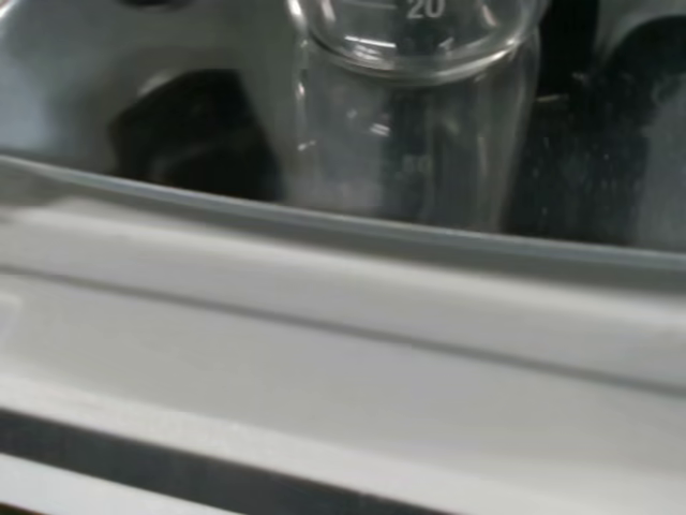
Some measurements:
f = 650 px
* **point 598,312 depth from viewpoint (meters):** 0.100
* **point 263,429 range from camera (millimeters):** 90
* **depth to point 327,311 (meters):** 0.102
